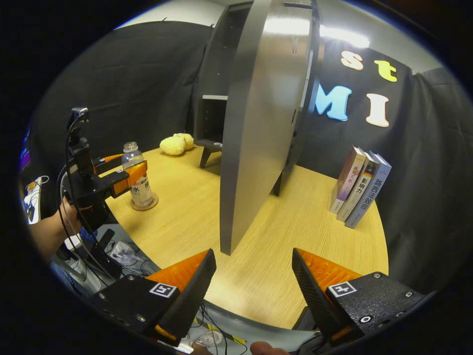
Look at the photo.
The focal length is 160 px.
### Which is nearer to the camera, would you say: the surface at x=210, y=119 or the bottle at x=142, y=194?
The bottle at x=142, y=194 is nearer.

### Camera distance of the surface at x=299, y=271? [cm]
10.3 cm.

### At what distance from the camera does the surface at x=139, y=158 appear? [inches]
12.0 in.

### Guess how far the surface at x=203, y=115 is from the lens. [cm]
Around 50.2 cm.

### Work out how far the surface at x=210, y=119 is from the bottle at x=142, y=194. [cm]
Estimated: 37.3 cm.

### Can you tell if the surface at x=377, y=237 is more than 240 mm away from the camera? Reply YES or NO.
YES

